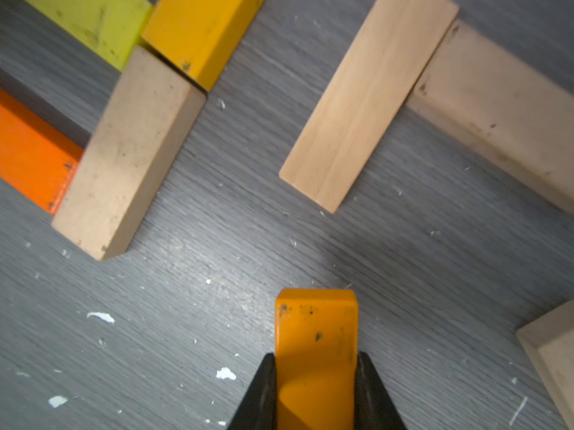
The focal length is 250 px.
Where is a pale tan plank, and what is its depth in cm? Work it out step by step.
Pixel: (403, 28)
Edge pixels: (335, 73), (397, 110)
Apparent span = sqrt((397 - 335)^2 + (110 - 73)^2) = 72 px
True span ≈ 2.9 cm
Depth = focal length * true span / apparent span = 250 * 2.9 / 72 = 10.1 cm
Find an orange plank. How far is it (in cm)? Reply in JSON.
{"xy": [26, 152], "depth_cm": 11.7}
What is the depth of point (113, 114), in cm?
11.0
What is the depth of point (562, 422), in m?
0.12
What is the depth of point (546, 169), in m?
0.10
